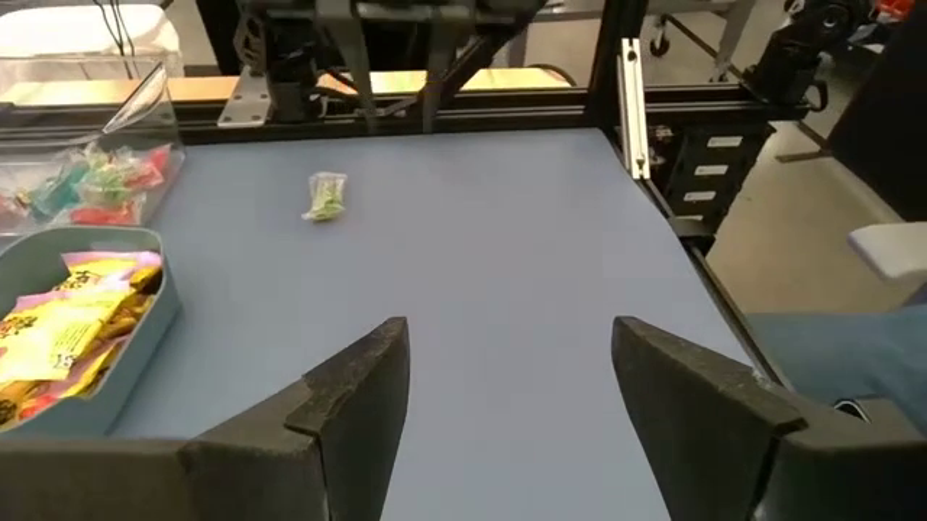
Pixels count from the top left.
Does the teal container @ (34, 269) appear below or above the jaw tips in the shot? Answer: above
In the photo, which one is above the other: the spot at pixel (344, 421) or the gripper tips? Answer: the gripper tips
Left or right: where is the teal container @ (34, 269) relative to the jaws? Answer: left
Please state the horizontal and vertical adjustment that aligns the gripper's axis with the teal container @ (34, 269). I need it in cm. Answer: left by 31.6 centimeters, then down by 5.9 centimeters
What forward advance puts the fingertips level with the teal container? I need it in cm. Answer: around 20.9 centimeters
